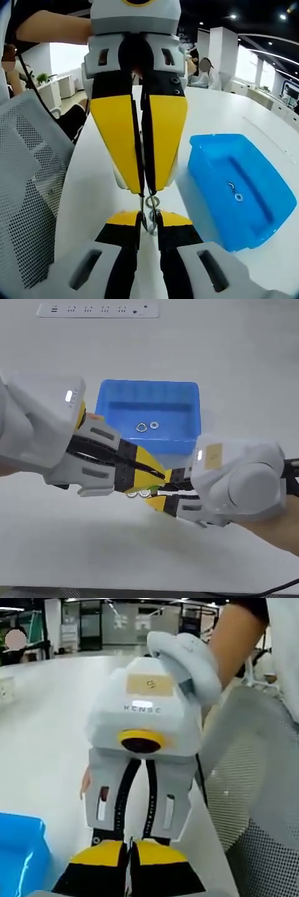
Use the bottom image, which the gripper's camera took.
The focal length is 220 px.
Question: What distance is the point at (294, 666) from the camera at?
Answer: Around 19.7 cm.

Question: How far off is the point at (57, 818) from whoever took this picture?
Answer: Around 24.7 cm.

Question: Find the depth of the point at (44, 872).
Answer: Around 17.6 cm.

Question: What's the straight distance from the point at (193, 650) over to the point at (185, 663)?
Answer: Around 1.3 cm.

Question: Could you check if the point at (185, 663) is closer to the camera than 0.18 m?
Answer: Yes.

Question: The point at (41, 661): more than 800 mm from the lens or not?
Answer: Yes.

